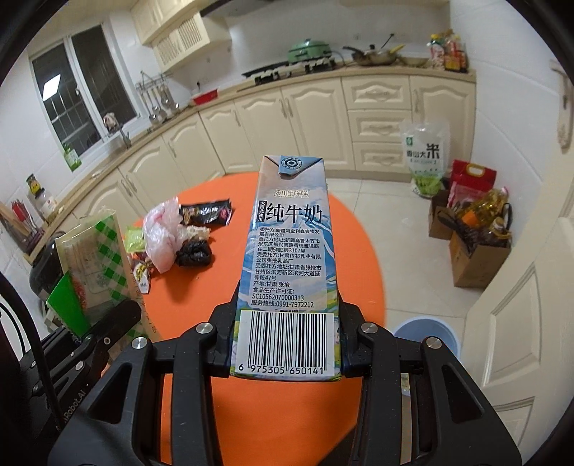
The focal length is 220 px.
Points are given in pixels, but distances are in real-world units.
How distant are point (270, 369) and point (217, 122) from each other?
1.919 m

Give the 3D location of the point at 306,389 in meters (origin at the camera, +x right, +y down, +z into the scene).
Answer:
(0.018, 0.126, 0.147)

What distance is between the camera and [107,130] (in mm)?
1361

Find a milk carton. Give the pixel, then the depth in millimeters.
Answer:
[289,258], 93 millimeters

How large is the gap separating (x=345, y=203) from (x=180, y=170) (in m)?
1.280

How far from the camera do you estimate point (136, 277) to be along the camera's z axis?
0.982 ft

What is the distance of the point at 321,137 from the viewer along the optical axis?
1406 millimetres

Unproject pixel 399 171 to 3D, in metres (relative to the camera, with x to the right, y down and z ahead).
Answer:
(0.783, -0.419, 1.324)

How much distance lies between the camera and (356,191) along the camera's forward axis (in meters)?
1.457

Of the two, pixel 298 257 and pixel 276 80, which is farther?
pixel 276 80

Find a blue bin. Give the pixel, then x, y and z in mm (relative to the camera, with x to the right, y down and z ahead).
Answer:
(421, 328), at (443, 310, 567)

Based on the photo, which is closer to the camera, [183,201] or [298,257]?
[298,257]

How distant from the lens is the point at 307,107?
127.6 cm

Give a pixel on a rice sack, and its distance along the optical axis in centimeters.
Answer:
[425, 158], 106.6 centimeters

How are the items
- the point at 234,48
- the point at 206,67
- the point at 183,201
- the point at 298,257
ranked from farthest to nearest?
the point at 206,67 > the point at 234,48 > the point at 183,201 > the point at 298,257

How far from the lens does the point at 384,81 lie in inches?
37.33

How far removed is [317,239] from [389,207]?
1.344 metres

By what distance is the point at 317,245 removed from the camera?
0.097 m

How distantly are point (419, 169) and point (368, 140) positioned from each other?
0.379 m

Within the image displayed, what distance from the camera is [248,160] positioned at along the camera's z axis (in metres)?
1.807
